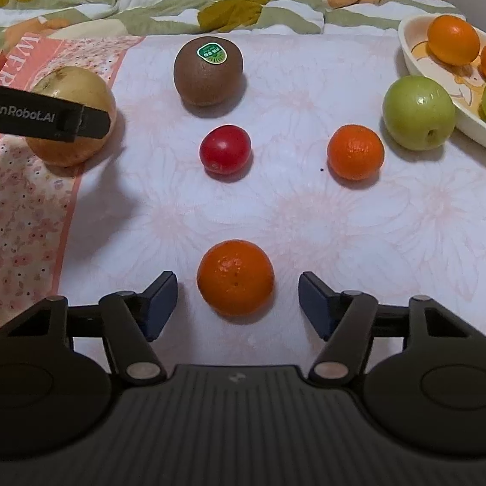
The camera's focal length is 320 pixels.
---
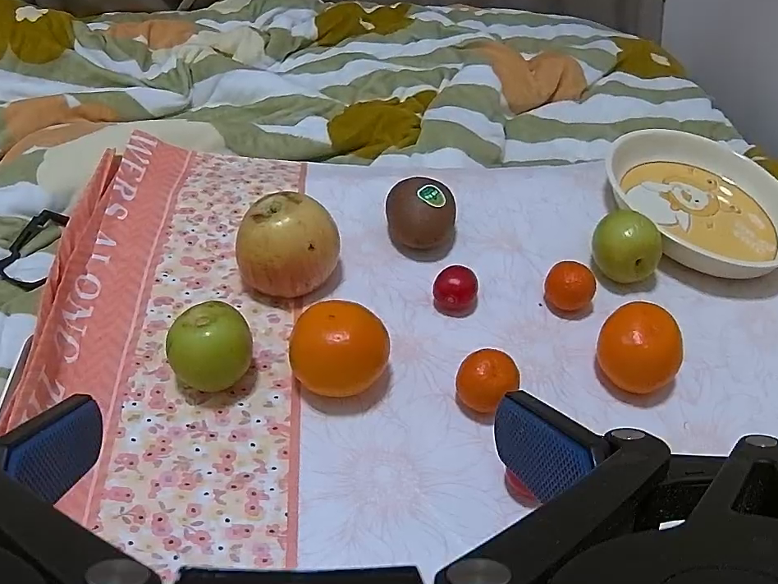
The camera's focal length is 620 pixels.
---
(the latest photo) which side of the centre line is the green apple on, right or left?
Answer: left
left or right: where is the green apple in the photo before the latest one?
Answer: right
